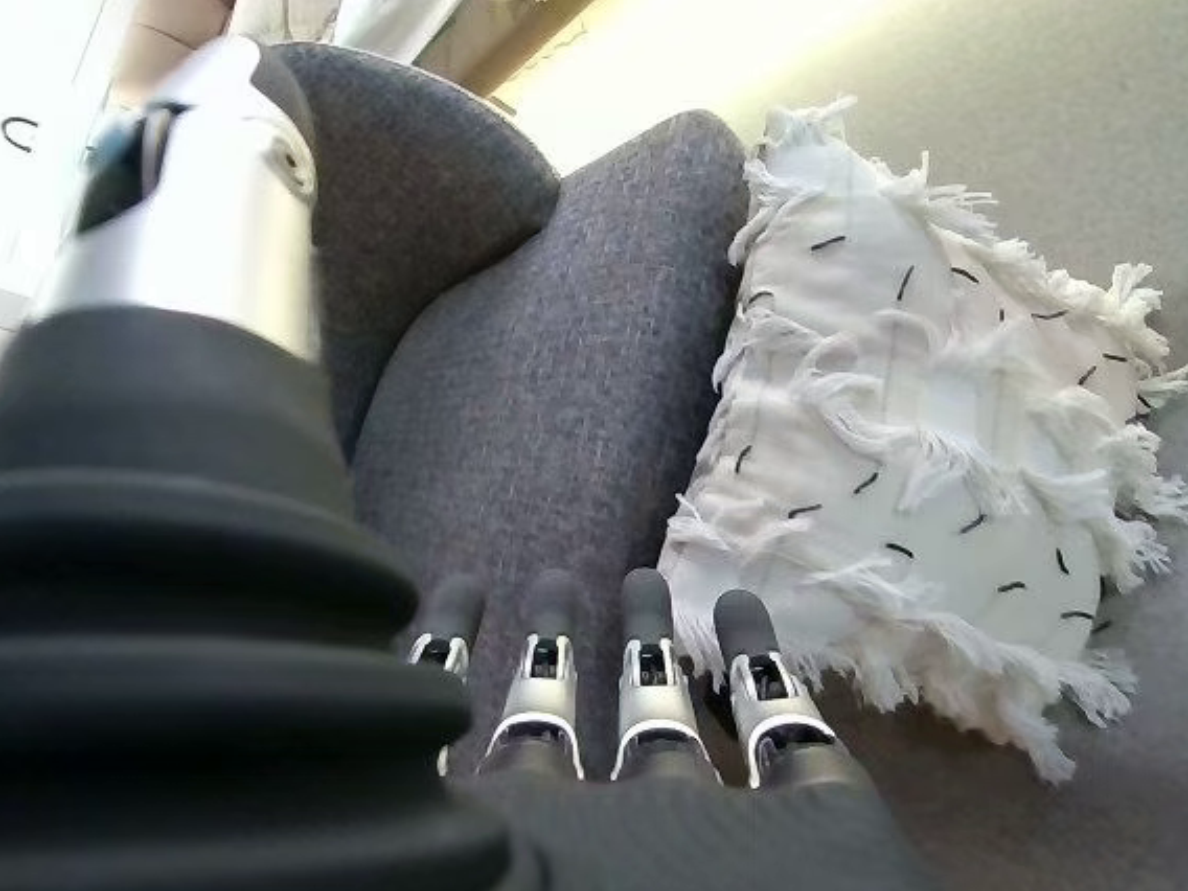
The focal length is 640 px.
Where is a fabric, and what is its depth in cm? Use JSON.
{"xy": [927, 471], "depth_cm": 41.5}
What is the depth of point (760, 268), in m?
0.489
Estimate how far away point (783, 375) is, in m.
0.453
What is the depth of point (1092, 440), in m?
0.466
